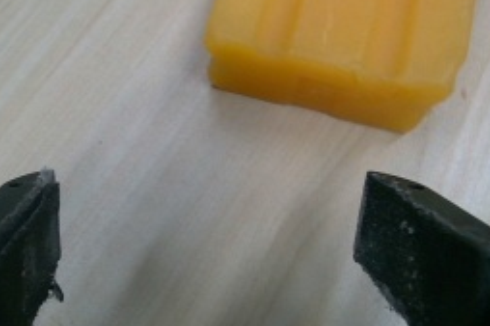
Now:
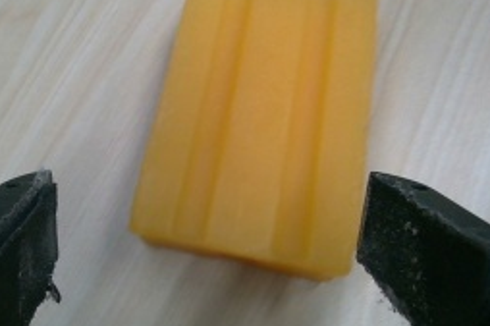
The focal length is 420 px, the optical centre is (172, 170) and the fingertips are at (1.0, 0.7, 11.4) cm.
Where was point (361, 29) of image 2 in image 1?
out of view
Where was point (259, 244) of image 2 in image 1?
[351, 55]
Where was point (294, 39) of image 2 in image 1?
out of view
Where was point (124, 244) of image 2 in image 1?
[187, 85]
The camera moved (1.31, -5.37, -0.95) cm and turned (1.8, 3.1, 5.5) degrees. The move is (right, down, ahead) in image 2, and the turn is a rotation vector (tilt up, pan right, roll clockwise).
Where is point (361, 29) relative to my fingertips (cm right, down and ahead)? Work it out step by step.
Match in image 1: out of view, so can't triangulate
Estimated depth ~ 14.9 cm
Right of the camera = (x - centre x) * depth / focal length = (361 - 172) * 14.9 / 420 = 6.7 cm
Down from the camera = (y - centre y) * depth / focal length = (29 - 170) * 14.9 / 420 = -5.0 cm
From the fingertips = (right, down, depth) - fingertips = (6.7, -5.0, 14.9) - (1.0, 0.7, 11.4) = (5.7, -5.7, 3.5) cm
Is that point where the fingertips would close? no
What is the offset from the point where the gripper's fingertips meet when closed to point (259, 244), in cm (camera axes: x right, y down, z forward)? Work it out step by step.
Match in image 1: (351, 55)
Lens distortion: small
Corrected for the turn = (351, 55) rotated by (-1.8, -3.1, -5.5) degrees = (313, 56)
Shift in y = 56 - 244 = -188 px
Pixels from centre = 56 - 170 = -114 px
Depth = (focal length * move down - pixels from centre * move ahead) / shift = (420 * (-5.37) - (-114) * (-0.95)) / (-188) = (-2255.4 - 108.3) / (-188) = -2363.7 / (-188) = 12.6 cm
Right of the camera = (x - centre x) * depth / focal length = (259 - 172) * 12.6 / 420 = 2.6 cm
Down from the camera = (y - centre y) * depth / focal length = (244 - 170) * 12.6 / 420 = 2.2 cm
From the fingertips = (right, down, depth) - fingertips = (2.6, 2.2, 12.6) - (1.0, 0.7, 11.4) = (1.6, 1.5, 1.2) cm
Is that point where the fingertips would close? maybe
